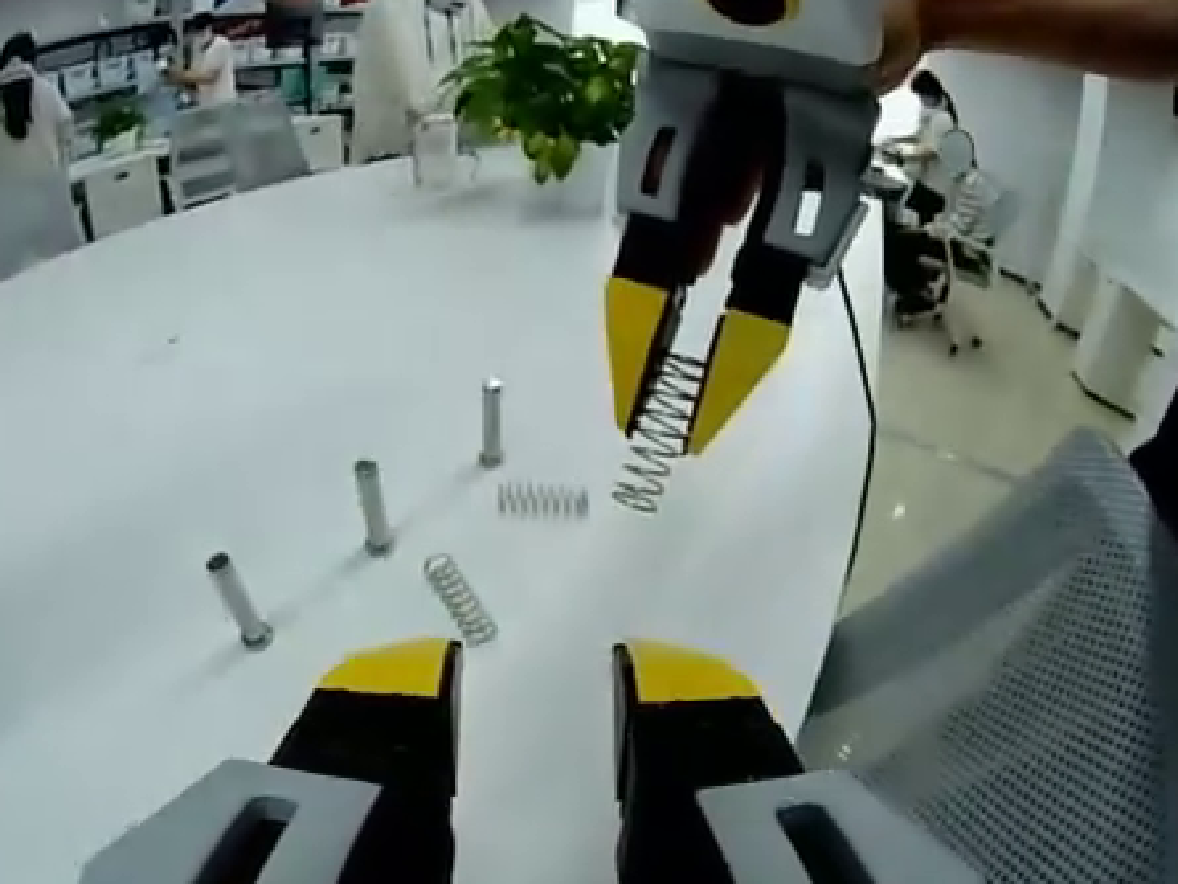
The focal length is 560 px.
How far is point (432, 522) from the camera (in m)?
0.307
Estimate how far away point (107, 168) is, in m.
1.950
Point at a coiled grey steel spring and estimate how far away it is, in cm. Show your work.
Position in the image: (517, 496)
Opposite edges: (498, 500), (589, 500)
Apparent size = 589 − 498 = 91 px
Real size ≈ 5.4 cm
Distance from the camera = focal length × real size / apparent size = 560 × 5.4 / 91 = 33.2 cm
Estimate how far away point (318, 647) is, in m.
0.229
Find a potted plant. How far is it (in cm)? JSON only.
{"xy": [541, 86], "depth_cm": 75.7}
